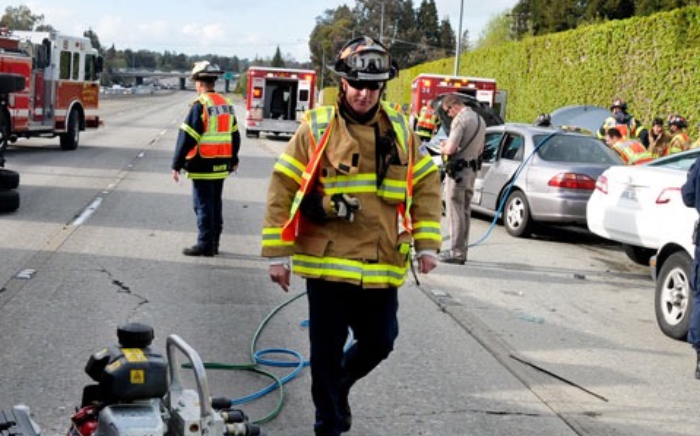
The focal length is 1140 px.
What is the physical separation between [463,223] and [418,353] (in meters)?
4.81

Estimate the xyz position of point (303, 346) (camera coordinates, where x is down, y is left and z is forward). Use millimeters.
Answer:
(924, 340, 8238)

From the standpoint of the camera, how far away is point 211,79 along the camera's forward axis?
40.1ft

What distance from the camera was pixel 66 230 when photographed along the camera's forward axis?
44.9 feet

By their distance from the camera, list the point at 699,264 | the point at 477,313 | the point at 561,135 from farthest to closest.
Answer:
the point at 561,135
the point at 477,313
the point at 699,264

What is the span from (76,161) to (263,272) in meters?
15.1

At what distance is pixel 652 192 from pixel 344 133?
224 inches

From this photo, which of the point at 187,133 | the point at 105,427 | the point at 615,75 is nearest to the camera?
the point at 105,427

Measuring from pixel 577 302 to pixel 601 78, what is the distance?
18.6m

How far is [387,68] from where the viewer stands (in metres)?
5.38

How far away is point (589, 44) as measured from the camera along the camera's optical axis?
2947 centimetres

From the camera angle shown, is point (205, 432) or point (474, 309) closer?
point (205, 432)

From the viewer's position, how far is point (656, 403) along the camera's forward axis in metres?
7.38

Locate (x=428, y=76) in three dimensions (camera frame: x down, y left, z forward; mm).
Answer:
(-4142, -2282, 34006)

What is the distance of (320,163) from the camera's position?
17.8 ft

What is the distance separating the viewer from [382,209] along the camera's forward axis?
5469mm

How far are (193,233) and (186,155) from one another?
237cm

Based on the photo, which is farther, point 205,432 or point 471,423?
point 471,423

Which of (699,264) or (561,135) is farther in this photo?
(561,135)

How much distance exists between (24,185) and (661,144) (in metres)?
11.0

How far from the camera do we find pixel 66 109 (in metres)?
28.9

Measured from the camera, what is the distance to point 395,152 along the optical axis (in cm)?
546

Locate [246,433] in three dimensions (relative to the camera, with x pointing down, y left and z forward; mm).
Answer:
(768, 370, 4039)
